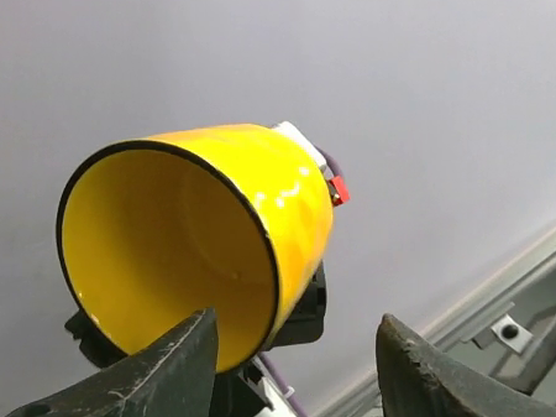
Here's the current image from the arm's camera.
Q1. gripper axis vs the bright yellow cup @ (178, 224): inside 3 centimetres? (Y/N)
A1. N

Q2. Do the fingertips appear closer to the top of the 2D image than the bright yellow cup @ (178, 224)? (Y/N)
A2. N

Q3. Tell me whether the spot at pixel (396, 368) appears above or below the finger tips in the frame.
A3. below

